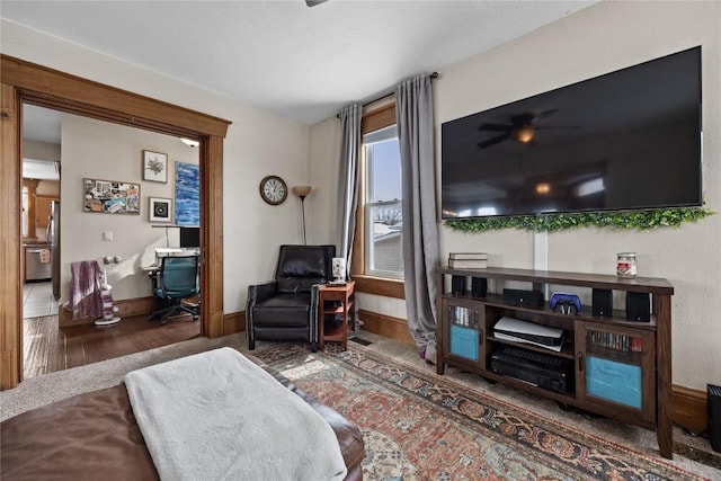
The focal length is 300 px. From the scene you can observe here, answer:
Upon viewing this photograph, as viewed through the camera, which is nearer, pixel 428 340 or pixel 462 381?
pixel 462 381

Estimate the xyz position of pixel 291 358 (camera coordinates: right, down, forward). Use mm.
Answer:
(-625, 1068, 2691)

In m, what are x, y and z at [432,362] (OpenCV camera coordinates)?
(0.62, 1.06, 2.60)

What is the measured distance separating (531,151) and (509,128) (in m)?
0.25

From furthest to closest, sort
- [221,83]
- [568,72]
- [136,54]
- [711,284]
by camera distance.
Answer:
[221,83] > [136,54] > [568,72] > [711,284]

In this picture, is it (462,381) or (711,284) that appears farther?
(462,381)

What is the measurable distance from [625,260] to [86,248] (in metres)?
5.48

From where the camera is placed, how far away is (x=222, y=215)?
336 centimetres

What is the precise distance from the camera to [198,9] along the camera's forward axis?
2.07 metres

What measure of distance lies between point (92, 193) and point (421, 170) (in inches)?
164

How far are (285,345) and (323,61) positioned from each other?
8.92 feet

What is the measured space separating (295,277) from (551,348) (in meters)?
2.58

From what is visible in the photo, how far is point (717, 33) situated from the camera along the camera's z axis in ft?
5.45

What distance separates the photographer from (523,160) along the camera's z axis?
2203 millimetres

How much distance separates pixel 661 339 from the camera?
149 cm

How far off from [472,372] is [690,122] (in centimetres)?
198

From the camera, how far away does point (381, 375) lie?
2365mm

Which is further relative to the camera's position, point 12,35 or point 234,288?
point 234,288

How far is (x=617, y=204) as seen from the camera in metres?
1.84

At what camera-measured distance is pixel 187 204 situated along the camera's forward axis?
4.72 meters

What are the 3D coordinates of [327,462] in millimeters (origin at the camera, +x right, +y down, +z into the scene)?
(-92, 612, 822)

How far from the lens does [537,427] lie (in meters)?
1.70

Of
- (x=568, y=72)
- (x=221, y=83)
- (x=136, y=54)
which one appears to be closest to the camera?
(x=568, y=72)
